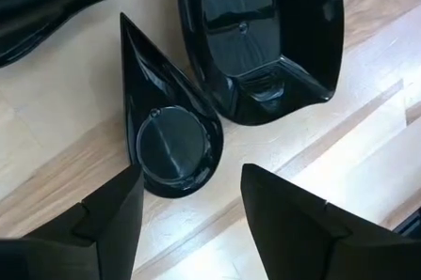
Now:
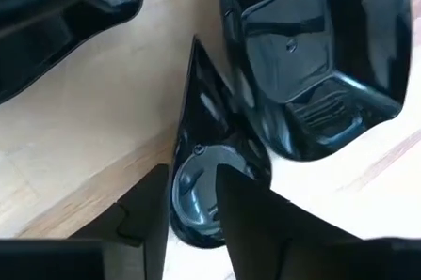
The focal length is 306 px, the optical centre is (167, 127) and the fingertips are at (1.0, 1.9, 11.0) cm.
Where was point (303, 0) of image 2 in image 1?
out of view
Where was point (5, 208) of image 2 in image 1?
[15, 156]
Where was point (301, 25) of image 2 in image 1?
[255, 13]
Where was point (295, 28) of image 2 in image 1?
[249, 15]
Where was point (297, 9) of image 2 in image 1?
out of view
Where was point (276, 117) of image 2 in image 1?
[228, 89]
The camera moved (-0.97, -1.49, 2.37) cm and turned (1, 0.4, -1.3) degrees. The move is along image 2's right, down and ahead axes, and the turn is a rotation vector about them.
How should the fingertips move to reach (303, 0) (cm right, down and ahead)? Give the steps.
Match in image 1: out of view, so can't triangulate
Estimated depth ≈ 10.9 cm
Right of the camera = (x − centre x) × depth / focal length = (303 − 167) × 10.9 / 306 = 4.8 cm
Down from the camera = (y − centre y) × depth / focal length = (0 − 127) × 10.9 / 306 = -4.5 cm
Offset = (right, down, depth) − fingertips = (4.8, -4.5, 10.9) − (1.0, 1.9, 11.0) = (3.8, -6.4, -0.1) cm
Would the fingertips close on that exact spot? no
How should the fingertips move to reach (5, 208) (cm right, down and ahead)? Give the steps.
Match in image 1: (15, 156)
Lens distortion: small
With the camera's turn undone = (15, 156) rotated by (-1, -0.4, 1.3) degrees = (11, 158)
Disparity in y = 158 − 208 = -50 px
Pixels from centre = 158 − 127 = 31 px
Depth = (focal length × move down − pixels from centre × move ahead) / disparity = (306 × (-1.49) − 31 × 2.37) / (-50) = (-455.94 − 73.47) / (-50) = -529.41 / (-50) = 10.6 cm
Right of the camera = (x − centre x) × depth / focal length = (5 − 167) × 10.6 / 306 = -5.6 cm
Down from the camera = (y − centre y) × depth / focal length = (208 − 127) × 10.6 / 306 = 2.8 cm
Offset = (right, down, depth) − fingertips = (-5.6, 2.8, 10.6) − (1.0, 1.9, 11.0) = (-6.6, 0.9, -0.4) cm
Would the fingertips close on that exact spot? no
